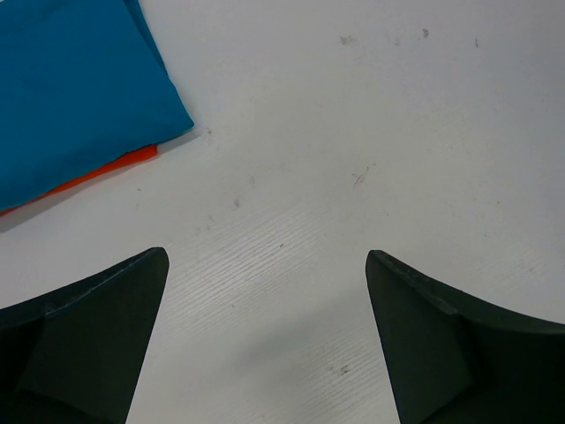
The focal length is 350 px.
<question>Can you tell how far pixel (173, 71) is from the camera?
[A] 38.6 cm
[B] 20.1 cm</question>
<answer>A</answer>
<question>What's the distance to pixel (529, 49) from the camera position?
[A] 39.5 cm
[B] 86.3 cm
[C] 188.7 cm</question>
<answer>A</answer>
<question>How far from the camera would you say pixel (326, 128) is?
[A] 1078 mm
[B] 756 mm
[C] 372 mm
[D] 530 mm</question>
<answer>C</answer>
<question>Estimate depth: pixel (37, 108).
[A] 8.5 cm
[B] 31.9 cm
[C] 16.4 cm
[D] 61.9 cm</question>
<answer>B</answer>
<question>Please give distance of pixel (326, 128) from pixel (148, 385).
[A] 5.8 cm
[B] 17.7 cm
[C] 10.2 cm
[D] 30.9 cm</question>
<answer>D</answer>
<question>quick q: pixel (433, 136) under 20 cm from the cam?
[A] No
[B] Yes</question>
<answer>A</answer>
